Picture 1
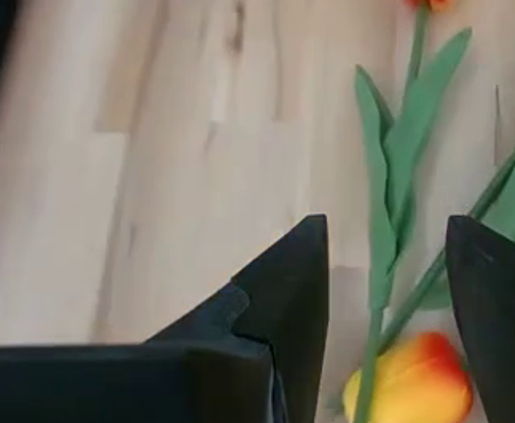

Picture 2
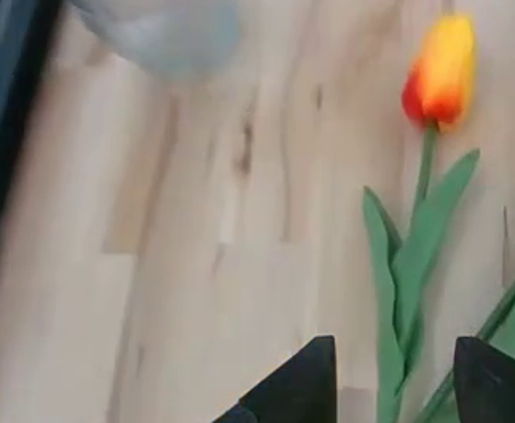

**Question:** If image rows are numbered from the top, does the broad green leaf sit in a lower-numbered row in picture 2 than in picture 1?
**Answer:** No

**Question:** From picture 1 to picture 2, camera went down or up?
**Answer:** Up

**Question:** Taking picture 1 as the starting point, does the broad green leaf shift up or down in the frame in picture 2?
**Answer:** Down

